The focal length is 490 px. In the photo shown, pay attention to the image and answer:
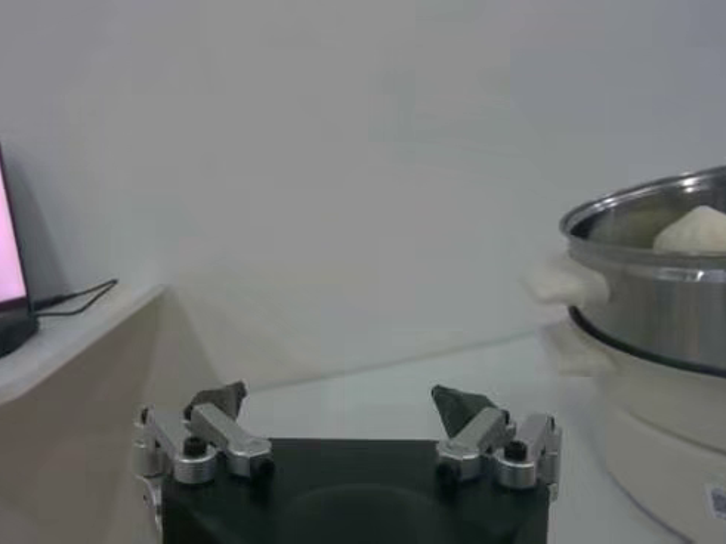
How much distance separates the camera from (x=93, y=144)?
2.150 ft

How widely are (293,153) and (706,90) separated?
525 millimetres

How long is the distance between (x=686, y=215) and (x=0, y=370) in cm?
64.5

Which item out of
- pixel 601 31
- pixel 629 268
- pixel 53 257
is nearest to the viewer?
pixel 629 268

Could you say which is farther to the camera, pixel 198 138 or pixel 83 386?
pixel 83 386

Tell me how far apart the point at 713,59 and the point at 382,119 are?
0.408 meters

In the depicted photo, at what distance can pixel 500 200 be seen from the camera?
0.676 metres

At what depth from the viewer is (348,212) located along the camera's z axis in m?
0.680

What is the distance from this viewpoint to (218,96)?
0.642 m

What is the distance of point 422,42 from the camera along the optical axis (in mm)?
627

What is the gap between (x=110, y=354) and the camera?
730mm

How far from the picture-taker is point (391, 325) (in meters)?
0.721

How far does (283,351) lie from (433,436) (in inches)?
11.04

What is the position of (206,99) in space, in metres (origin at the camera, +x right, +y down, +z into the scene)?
(-0.213, -0.233, 0.643)

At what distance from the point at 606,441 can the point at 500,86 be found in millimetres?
440

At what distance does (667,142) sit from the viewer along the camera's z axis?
0.655 m

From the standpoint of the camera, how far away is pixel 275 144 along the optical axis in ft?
2.156

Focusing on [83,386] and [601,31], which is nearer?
[601,31]

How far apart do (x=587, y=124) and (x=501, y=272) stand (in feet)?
0.719

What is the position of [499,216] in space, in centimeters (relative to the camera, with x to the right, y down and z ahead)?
(18.4, -7.5, 68.1)

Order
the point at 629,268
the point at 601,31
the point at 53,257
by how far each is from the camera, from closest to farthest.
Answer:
the point at 629,268 → the point at 601,31 → the point at 53,257

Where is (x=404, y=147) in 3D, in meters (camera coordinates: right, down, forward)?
(0.054, -0.167, 0.659)
